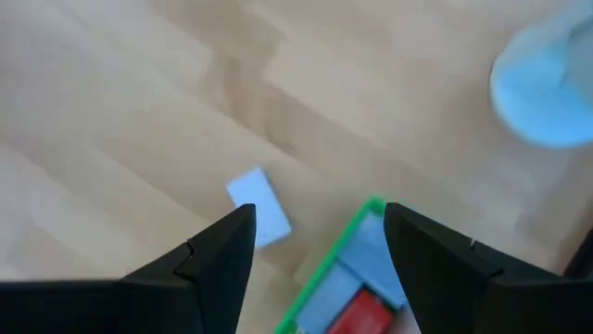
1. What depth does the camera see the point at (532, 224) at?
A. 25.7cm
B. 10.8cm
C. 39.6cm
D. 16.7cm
A. 25.7cm
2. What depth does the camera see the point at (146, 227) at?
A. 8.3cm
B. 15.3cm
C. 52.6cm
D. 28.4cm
D. 28.4cm
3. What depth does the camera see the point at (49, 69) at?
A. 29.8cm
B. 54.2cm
A. 29.8cm
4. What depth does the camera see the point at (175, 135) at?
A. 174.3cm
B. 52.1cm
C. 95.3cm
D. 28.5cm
D. 28.5cm
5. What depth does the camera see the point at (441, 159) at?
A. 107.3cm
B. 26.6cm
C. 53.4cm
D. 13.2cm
B. 26.6cm
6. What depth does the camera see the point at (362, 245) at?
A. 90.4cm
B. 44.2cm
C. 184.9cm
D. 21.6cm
D. 21.6cm
